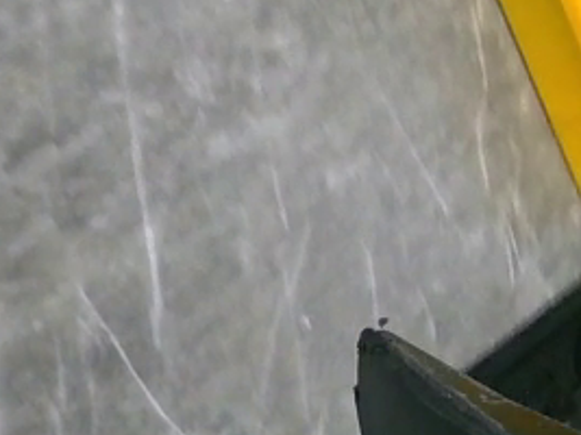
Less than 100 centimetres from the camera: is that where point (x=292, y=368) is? Yes
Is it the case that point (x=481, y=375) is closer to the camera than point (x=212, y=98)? No
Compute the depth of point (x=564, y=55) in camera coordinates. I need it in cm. 52.4 centimetres
